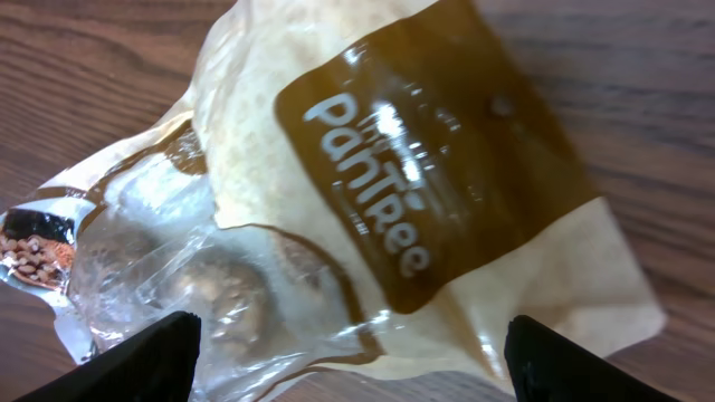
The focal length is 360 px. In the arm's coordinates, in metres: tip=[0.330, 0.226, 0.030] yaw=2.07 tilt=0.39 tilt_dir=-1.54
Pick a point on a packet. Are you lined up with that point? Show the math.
Packet: at (391, 149)
Where the gripper would land: (367, 310)
Offset right in the image: about 0.005 m
Offset up in the image: about 0.046 m
Image right, in the arm's axes = (cos(yaw), sin(yaw)) = (cos(2.07), sin(2.07)) = (-0.479, 0.878)
Image up, in the arm's axes = (-sin(yaw), cos(yaw)) = (-0.878, -0.479)
Move = offset right * image right + offset up * image up = 0.005 * (-0.479, 0.878) + 0.046 * (-0.878, -0.479) = (-0.043, -0.018) m
New position = tip + move = (0.330, 0.226) + (-0.043, -0.018) = (0.287, 0.208) m
Distance to move = sqrt((-0.043)^2 + (-0.018)^2) = 0.047 m
Lined up (within 0.02 m)? 0.047 >= 0.02, so no
